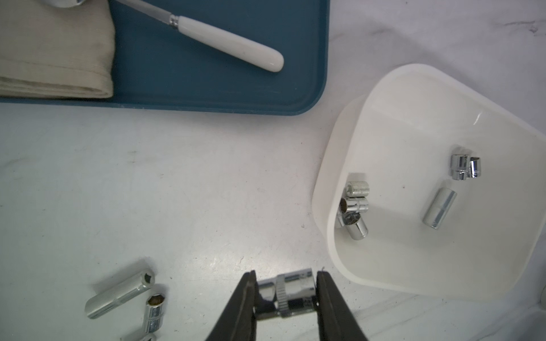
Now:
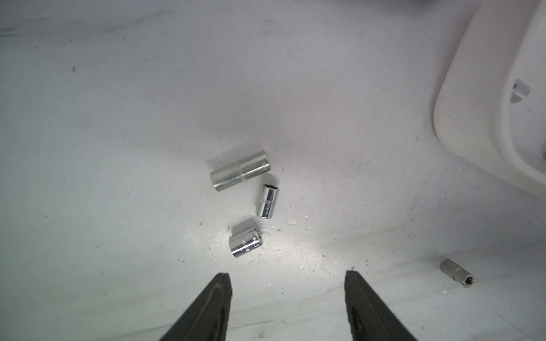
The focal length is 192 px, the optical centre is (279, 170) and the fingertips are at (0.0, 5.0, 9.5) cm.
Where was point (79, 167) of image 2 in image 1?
out of view
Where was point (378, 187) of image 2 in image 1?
[272, 273]
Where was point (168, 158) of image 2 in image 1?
[41, 292]
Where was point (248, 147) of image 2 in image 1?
[130, 265]
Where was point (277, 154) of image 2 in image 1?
[163, 265]
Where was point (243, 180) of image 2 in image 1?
[120, 304]
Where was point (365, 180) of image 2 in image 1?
[258, 270]
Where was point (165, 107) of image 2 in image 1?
[30, 246]
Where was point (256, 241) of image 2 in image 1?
out of view
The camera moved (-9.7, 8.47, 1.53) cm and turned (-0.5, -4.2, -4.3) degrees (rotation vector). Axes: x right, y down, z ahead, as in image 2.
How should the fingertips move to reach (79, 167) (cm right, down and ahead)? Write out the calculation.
Same point in image 1: out of view, so can't triangulate
Estimated depth: about 14.6 cm
Right of the camera = (x - centre x) * depth / focal length = (79 - 279) * 14.6 / 192 = -15.2 cm
Down from the camera = (y - centre y) * depth / focal length = (167 - 170) * 14.6 / 192 = -0.2 cm
From the fingertips = (right, down, depth) - fingertips = (-15.2, -0.2, 14.6) - (0.0, 5.0, 9.5) = (-15.2, -5.2, 5.1) cm
Between the fingers? no
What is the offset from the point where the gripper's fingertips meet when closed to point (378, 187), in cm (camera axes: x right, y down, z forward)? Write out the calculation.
Same point in image 1: (272, 273)
Lens distortion: small
With the camera's turn undone = (272, 273) rotated by (0.5, 4.2, 4.3) degrees = (278, 270)
Parallax in x = 278 - 378 = -100 px
Pixels from centre = 278 - 279 = -1 px
Depth = (focal length * move right - pixels from centre * move ahead) / parallax = (192 * (-9.7) - (-1) * 1.53) / (-100) = (-1862.4 - (-1.53)) / (-100) = -1860.87 / (-100) = 18.6 cm
Right of the camera: about 9.5 cm
Down from the camera: about 1.5 cm
From the fingertips = (right, down, depth) - fingertips = (9.5, 1.5, 18.6) - (0.0, 5.0, 9.5) = (9.5, -3.5, 9.1) cm
Between the fingers? no
